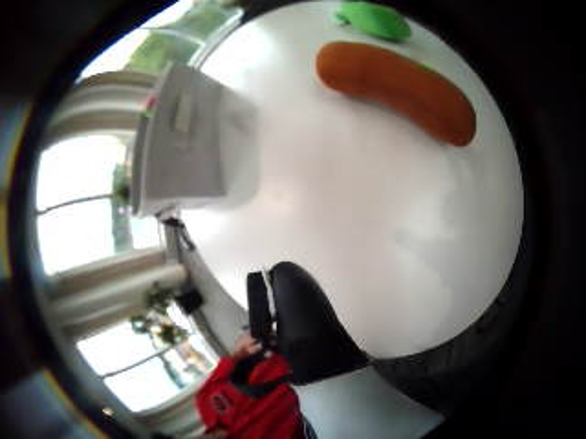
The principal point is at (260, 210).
more distant of the spot at pixel (379, 139) / the spot at pixel (282, 253): the spot at pixel (282, 253)
measured depth of the spot at pixel (249, 269): 265 millimeters
dist the spot at pixel (379, 139) to the spot at pixel (246, 216): 237 millimeters
